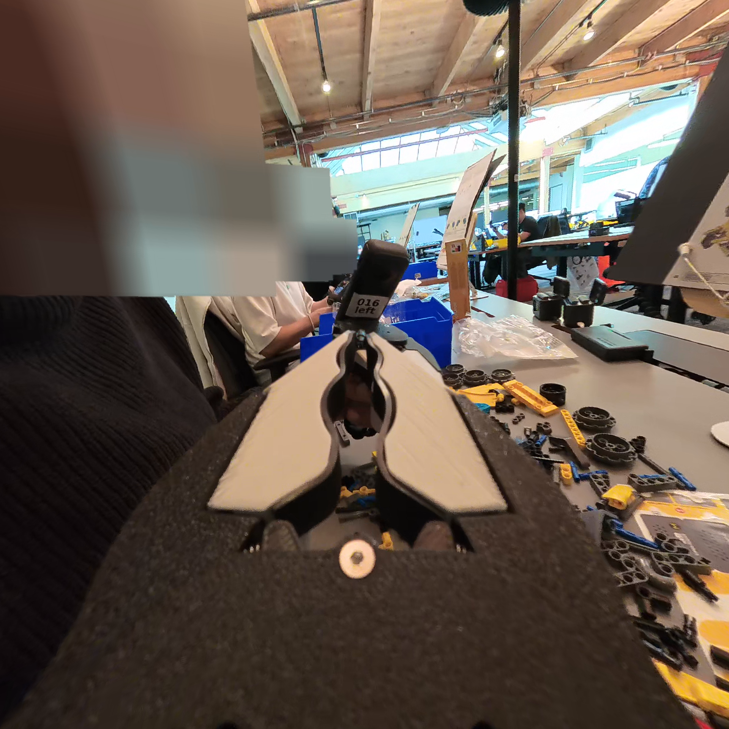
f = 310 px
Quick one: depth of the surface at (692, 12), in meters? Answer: 4.325 m
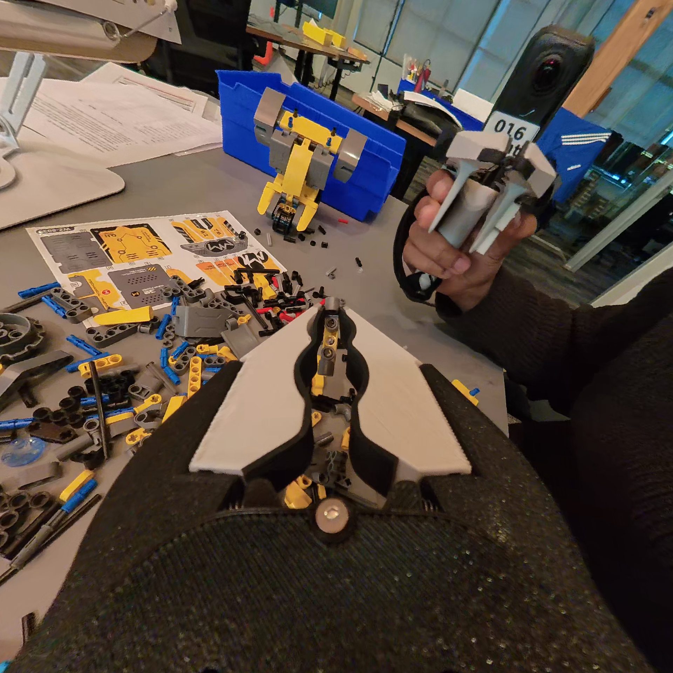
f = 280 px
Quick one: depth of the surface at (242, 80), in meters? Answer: 0.450 m
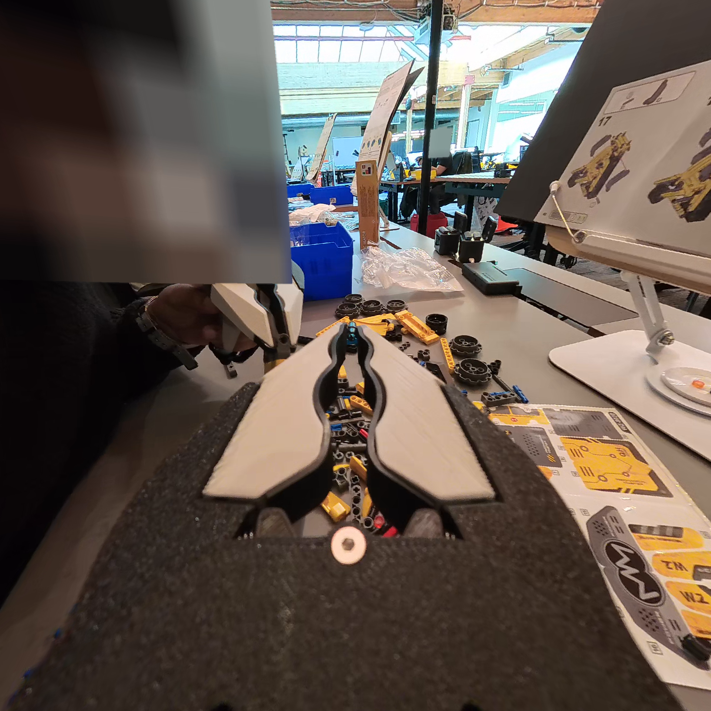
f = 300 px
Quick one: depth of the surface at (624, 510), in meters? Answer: 0.205 m
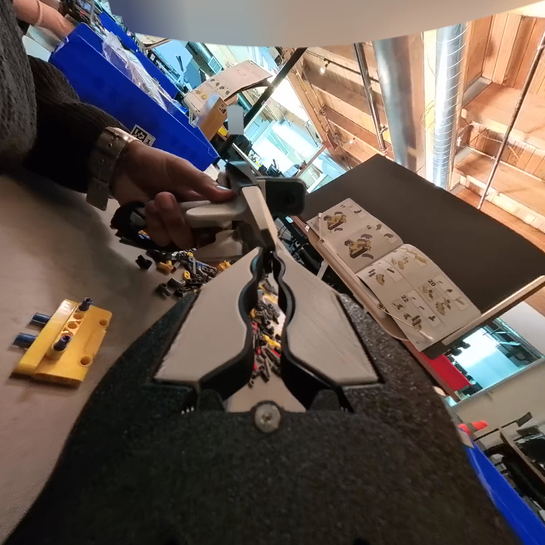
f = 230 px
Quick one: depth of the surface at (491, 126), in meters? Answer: 2.876 m
